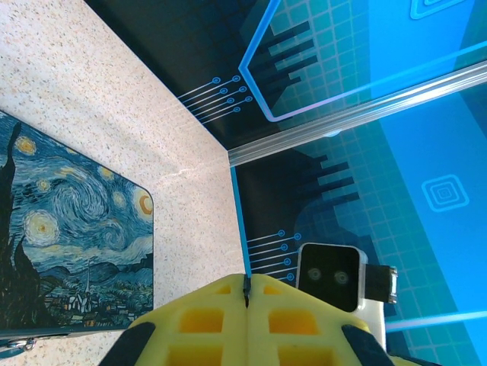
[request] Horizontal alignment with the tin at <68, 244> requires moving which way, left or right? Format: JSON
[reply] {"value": "left"}
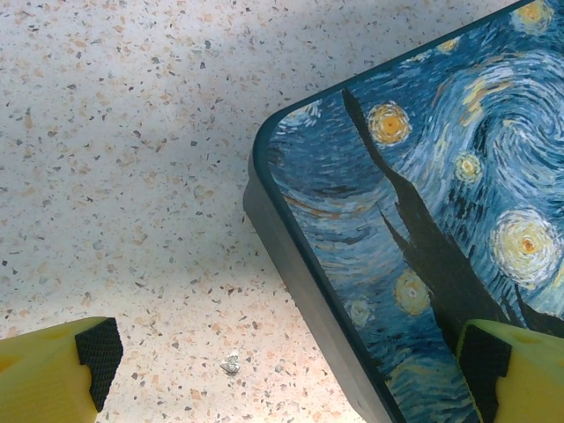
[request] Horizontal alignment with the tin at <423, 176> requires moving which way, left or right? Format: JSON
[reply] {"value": "right"}
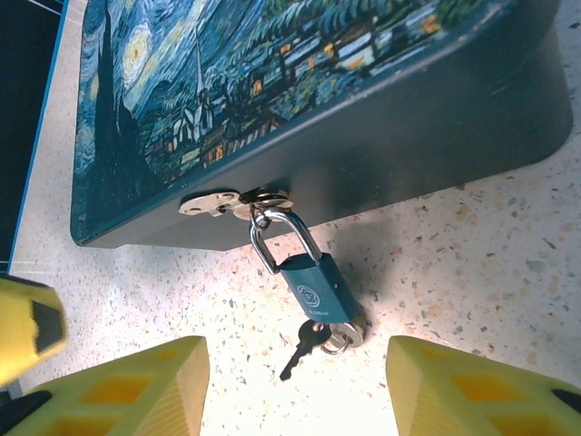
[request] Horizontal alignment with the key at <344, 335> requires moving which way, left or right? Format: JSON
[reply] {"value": "right"}
